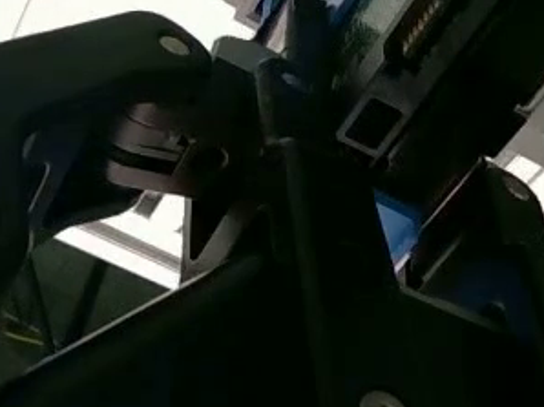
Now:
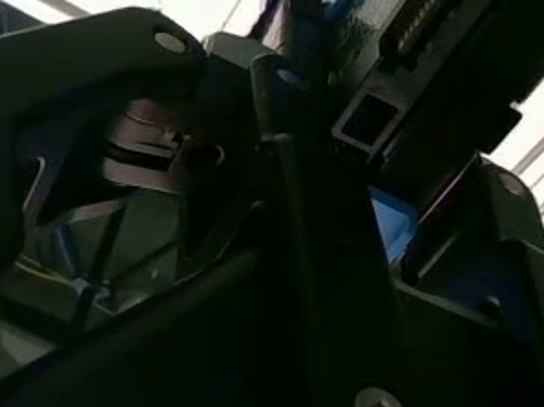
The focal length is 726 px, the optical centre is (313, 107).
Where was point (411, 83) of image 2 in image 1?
moved
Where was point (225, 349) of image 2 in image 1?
on the gripper
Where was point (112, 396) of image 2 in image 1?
on the gripper
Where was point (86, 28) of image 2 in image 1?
on the gripper
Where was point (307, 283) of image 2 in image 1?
on the gripper
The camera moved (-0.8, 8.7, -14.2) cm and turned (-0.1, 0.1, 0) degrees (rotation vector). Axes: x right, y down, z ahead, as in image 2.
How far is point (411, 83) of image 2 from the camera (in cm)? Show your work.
In image 1: it moved, so can't triangulate
Estimated depth ≈ 11.8 cm
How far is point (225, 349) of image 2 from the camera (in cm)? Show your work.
In image 1: it moves with the camera, so can't triangulate
Estimated depth ≈ 7.5 cm
